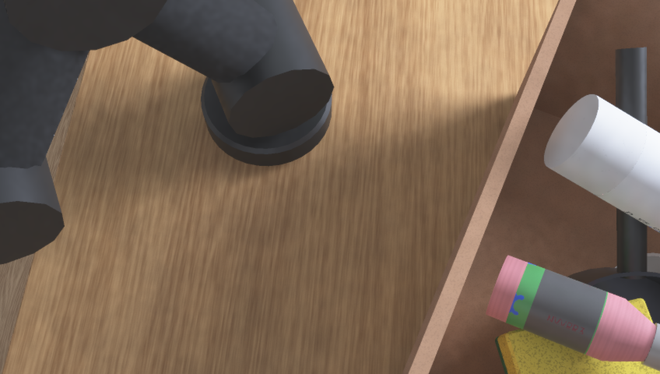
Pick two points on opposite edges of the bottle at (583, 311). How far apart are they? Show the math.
Actual span ≈ 4.5 cm
Edge pixels: (569, 348), (593, 286)
Apparent span = √((593 − 569)² + (348 − 286)²) = 66 px
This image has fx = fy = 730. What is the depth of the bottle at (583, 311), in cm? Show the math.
Depth = focal length × actual span ÷ apparent span = 730 × 4.5 ÷ 66 = 49.8 cm
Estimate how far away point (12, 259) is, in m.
0.60
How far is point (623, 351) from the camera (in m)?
0.49
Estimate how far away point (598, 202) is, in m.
0.74
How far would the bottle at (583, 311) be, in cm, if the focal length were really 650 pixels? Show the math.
Depth = focal length × actual span ÷ apparent span = 650 × 4.5 ÷ 66 = 44.3 cm
